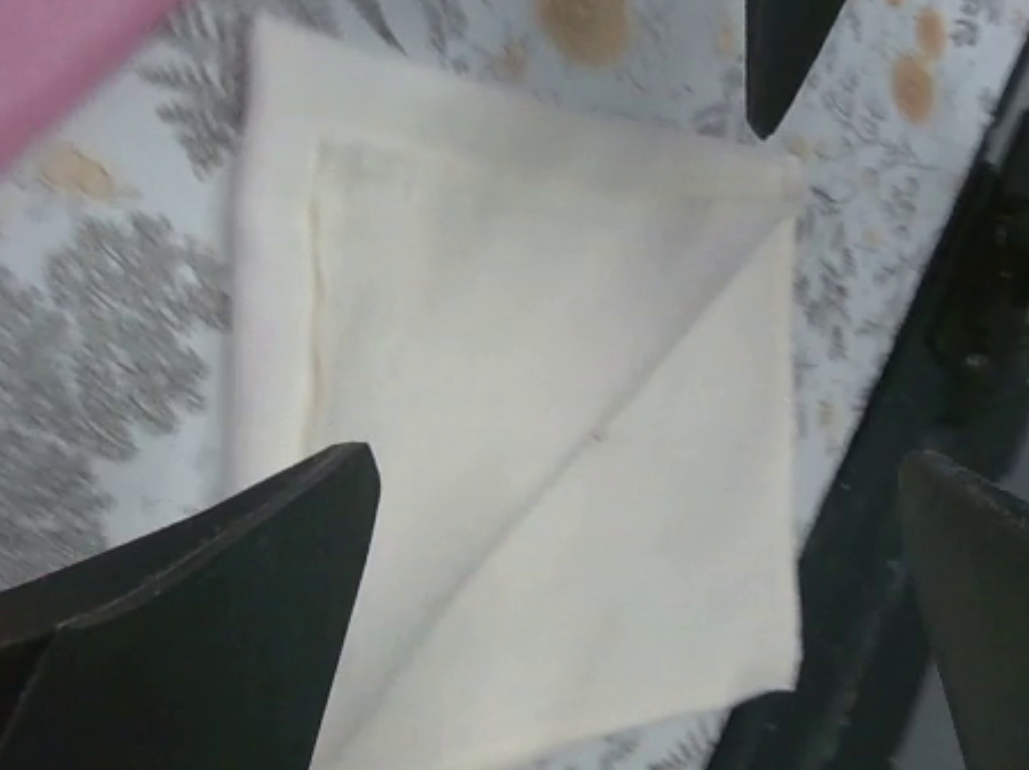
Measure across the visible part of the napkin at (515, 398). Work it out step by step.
Real size: about 24.3 cm
Opposite edges: (514, 765), (517, 96)
Size in pixels = sqrt((517 - 514)^2 + (765 - 96)^2) = 669 px
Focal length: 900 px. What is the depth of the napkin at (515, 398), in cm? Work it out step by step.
Distance from the camera = focal length * real size / size in pixels = 900 * 24.3 / 669 = 32.7 cm
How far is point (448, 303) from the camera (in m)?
0.311
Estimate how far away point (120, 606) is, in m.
0.080
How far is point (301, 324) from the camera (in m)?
0.271
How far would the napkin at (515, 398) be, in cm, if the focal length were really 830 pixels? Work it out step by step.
Distance from the camera = focal length * real size / size in pixels = 830 * 24.3 / 669 = 30.1 cm
